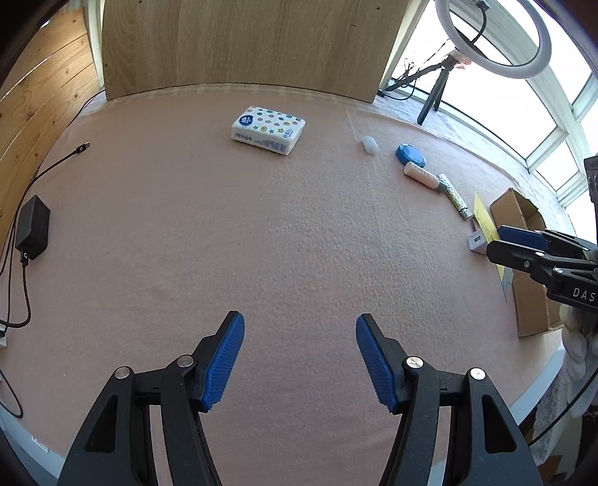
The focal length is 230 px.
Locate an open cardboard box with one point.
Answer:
[523, 213]

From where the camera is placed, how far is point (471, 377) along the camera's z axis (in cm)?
5.8

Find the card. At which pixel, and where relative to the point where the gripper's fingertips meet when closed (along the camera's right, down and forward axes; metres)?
(484, 221), offset (0.164, -0.065, 0.024)

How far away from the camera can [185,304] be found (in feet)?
0.550

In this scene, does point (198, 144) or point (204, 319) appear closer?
point (204, 319)

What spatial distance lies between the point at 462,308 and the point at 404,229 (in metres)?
0.120

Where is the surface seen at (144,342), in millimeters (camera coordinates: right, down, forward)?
(-128, 72, 146)

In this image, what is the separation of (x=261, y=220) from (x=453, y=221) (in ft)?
0.865

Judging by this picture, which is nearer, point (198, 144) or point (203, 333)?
point (203, 333)

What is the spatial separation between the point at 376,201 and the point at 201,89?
349mm

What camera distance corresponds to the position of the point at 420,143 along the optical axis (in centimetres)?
34.3

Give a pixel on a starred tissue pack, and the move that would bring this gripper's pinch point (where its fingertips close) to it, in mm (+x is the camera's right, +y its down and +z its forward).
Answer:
[268, 129], offset (-36, -176, 100)

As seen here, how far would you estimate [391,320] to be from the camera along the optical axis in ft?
0.649

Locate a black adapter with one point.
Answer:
[33,228]

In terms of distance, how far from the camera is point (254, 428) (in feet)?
0.453

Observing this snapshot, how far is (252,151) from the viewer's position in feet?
0.812

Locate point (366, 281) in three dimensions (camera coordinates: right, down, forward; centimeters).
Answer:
(6.1, 2.5, 20.9)

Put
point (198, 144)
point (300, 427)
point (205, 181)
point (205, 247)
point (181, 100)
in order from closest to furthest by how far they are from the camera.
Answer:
point (300, 427) → point (205, 247) → point (205, 181) → point (198, 144) → point (181, 100)

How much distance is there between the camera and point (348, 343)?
18.2cm

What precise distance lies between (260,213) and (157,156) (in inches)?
6.20

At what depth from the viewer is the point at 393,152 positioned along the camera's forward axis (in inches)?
12.06
